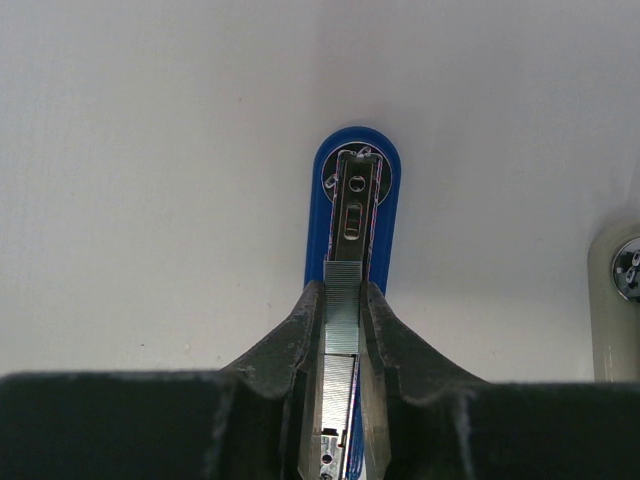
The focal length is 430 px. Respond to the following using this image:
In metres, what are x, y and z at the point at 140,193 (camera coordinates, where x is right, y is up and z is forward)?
(-0.077, 0.020, 0.191)

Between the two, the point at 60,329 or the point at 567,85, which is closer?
the point at 567,85

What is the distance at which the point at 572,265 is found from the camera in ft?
0.595

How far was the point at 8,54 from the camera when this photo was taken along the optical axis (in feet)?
0.622

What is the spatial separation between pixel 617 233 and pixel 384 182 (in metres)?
0.105

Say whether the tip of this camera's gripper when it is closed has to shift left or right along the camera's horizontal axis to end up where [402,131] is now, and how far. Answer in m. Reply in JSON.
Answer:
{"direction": "right", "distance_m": 0.027}

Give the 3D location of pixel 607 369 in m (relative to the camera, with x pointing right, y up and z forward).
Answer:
(0.129, -0.058, 0.183)

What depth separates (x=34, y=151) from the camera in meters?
0.192

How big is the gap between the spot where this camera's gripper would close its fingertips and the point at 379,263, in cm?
4.0

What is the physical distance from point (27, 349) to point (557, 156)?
9.79 inches

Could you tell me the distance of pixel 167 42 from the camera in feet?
0.607

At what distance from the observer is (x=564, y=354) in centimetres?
18.4

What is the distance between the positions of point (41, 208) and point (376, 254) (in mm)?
147

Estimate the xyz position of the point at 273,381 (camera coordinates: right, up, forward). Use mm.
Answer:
(-7, -23, 70)

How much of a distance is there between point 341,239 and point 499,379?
0.341 feet

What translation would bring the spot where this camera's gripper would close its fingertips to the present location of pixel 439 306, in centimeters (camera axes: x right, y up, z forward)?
(4.4, -1.2, 3.7)

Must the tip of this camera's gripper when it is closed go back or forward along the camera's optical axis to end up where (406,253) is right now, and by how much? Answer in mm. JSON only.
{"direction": "forward", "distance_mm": 36}

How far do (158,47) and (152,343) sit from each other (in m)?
0.128

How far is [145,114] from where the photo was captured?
18.8 centimetres

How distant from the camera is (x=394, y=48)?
0.179 meters

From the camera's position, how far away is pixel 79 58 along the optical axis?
0.616 feet

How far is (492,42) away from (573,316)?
12.4 centimetres

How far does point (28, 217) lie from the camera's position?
194 millimetres
